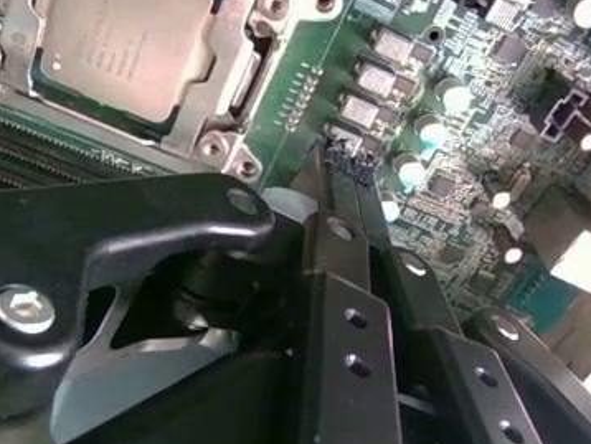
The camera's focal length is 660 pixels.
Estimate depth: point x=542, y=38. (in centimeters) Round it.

It's 18 cm away.

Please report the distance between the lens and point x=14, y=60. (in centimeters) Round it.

Roughly 18 cm from the viewpoint.

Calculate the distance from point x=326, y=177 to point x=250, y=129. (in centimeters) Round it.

~6 cm

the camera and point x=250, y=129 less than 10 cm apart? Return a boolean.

False

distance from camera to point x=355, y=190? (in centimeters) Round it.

Approximately 15 cm.

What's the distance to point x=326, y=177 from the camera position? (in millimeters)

That's 148 mm.

